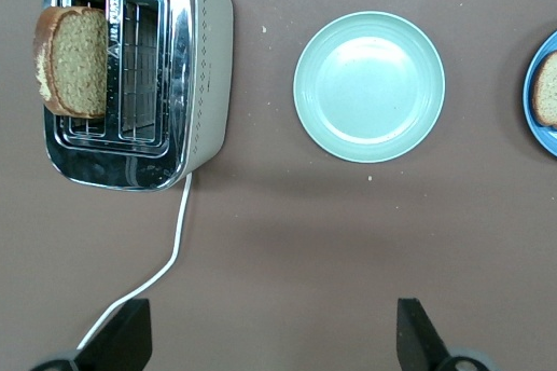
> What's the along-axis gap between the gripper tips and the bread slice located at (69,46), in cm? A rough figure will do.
About 23 cm, forward only.
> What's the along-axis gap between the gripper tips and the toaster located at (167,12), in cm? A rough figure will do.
About 25 cm, forward only.
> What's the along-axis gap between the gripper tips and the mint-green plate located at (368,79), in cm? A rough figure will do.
About 41 cm, forward only.
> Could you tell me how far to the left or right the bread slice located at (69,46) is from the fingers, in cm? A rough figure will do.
Should be 20 cm left.
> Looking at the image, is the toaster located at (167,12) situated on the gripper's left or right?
Left, I think.
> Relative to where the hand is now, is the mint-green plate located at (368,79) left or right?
I'm going with right.
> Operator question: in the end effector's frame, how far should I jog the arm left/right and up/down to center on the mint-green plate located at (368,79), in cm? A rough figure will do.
Shift 10 cm right and 12 cm up.
